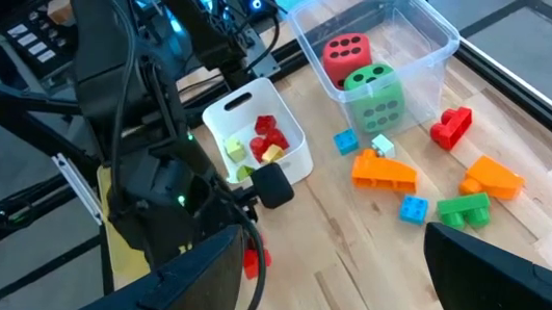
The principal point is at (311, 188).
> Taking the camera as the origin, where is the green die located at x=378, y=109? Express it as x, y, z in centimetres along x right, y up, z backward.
(10.0, 10.7, -48.2)
